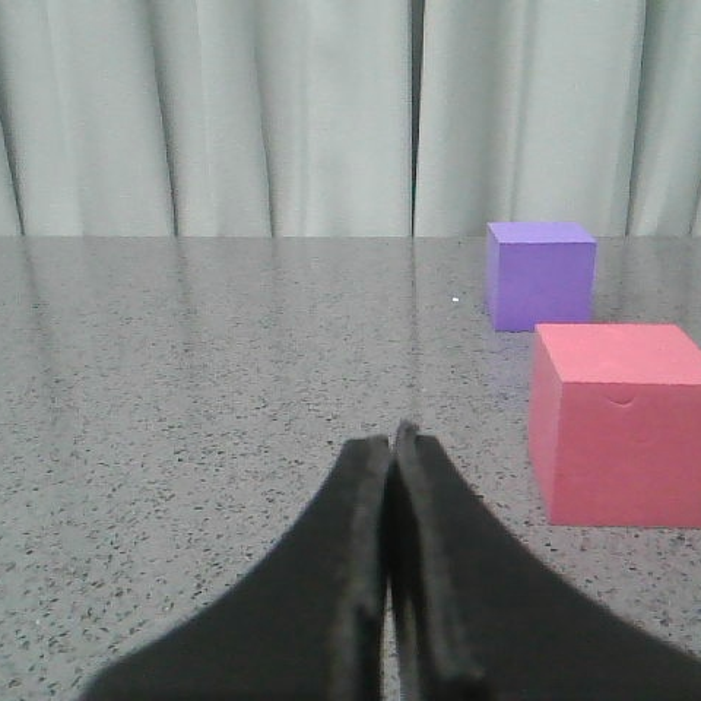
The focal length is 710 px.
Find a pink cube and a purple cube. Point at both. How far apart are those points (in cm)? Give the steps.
Pink cube: pixel (630, 400), depth ~ 25.6 cm
Purple cube: pixel (539, 262), depth ~ 45.1 cm
Difference across the image ~ 6.5 cm
Depth difference = 45.1 - 25.6 = 19.5 cm
Distance = sqrt(difference across the image**2 + depth difference**2) = sqrt(6.5**2 + 19.5**2) = 20.6 cm
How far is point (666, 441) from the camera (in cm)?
26.0
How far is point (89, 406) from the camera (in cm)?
37.6
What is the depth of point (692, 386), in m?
0.252
